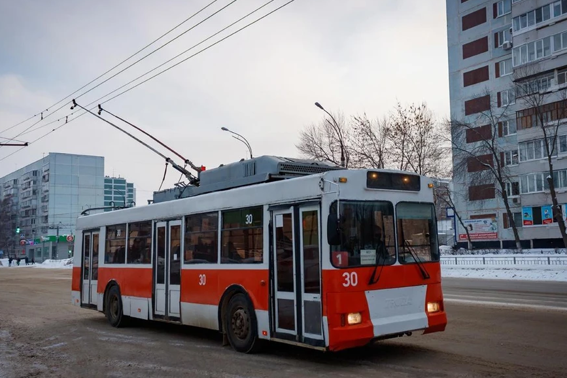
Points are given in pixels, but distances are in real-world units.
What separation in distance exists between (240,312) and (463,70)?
5395cm

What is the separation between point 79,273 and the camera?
50.4ft

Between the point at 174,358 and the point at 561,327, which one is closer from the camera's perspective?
the point at 174,358

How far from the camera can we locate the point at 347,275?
780 centimetres

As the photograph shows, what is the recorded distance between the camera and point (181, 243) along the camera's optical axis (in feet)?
36.9

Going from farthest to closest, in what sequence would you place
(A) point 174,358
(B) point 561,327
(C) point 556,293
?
(C) point 556,293
(B) point 561,327
(A) point 174,358

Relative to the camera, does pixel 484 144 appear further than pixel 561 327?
Yes

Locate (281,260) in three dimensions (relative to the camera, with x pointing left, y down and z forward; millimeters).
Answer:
(30, 1073, 8617)

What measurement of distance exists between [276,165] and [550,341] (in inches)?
210

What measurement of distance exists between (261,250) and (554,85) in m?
43.7

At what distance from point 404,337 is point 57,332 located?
7464 mm

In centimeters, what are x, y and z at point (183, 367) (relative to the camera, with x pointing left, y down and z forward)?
(145, 259, 834)

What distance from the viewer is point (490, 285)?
23236mm

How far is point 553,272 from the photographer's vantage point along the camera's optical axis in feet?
93.6

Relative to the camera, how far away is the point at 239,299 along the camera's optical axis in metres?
9.40

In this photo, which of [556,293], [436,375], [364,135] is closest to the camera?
[436,375]

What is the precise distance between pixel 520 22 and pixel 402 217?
46723mm

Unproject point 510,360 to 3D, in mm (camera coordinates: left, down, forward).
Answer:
(-3163, 2385, 8066)

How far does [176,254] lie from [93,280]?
4.43 metres

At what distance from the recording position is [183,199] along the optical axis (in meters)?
11.5

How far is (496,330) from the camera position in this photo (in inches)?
422

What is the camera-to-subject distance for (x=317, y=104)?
33060 millimetres

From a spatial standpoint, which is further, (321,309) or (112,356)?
(112,356)
